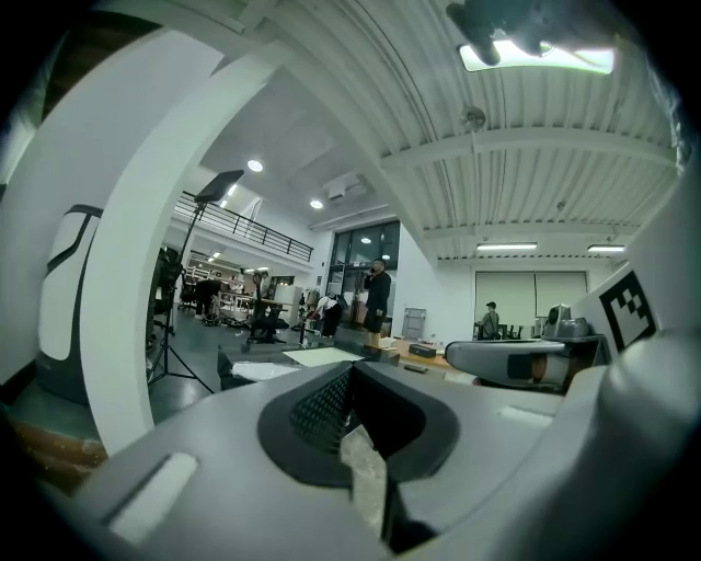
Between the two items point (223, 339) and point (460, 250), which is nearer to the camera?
point (223, 339)

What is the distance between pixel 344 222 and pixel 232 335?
6.102 metres

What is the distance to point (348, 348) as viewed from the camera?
3.780 feet

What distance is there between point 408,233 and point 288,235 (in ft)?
16.815

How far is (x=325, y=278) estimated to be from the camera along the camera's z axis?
7237mm

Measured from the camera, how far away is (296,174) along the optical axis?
16.928ft

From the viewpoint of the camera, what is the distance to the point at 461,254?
13.040ft

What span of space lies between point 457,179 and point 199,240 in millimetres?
7051

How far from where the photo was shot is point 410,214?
2403 millimetres

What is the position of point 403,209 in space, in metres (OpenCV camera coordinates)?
(0.772, -1.033, 2.268)

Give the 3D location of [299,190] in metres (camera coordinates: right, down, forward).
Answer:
(-2.056, -3.571, 5.941)

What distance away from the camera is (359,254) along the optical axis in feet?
21.984

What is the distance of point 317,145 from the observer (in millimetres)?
3945

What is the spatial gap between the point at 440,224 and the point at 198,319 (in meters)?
5.372

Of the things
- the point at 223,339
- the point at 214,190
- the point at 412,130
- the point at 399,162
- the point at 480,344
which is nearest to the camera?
the point at 480,344

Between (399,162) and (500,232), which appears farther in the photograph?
(500,232)

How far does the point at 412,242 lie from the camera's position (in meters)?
5.177

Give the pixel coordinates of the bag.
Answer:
(261,373)
